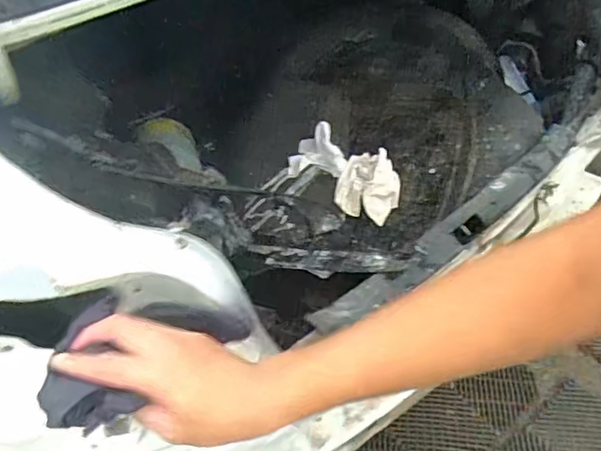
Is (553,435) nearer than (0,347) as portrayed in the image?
No

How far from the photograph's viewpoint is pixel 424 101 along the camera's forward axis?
106.2 cm

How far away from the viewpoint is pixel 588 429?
1266mm

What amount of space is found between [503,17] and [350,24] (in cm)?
34.1

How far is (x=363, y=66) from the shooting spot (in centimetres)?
112.9

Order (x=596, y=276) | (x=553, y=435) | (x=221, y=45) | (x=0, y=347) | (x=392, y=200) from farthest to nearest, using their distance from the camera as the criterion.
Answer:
1. (x=553, y=435)
2. (x=221, y=45)
3. (x=392, y=200)
4. (x=0, y=347)
5. (x=596, y=276)

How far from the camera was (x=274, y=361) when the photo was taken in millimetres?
416

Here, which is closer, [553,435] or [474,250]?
[474,250]

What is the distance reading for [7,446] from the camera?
575 millimetres

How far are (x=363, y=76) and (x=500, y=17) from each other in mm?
352

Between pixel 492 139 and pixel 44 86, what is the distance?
72.5 centimetres

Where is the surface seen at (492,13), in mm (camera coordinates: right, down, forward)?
(419, -464, 1195)

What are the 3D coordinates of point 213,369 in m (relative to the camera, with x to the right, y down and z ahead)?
(-0.063, 0.104, 0.398)

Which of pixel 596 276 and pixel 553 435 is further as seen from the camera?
pixel 553 435

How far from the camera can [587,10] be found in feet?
4.103

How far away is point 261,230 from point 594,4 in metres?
0.927

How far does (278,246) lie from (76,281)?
0.523 meters

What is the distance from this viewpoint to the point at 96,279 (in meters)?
0.446

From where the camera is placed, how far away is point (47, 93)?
79.0 centimetres

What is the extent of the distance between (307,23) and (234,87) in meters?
0.202

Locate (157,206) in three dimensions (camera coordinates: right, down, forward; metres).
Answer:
(-0.219, -0.029, 0.842)

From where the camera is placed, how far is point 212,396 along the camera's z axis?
1.261 feet

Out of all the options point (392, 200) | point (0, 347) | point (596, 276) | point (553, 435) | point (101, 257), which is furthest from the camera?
point (553, 435)
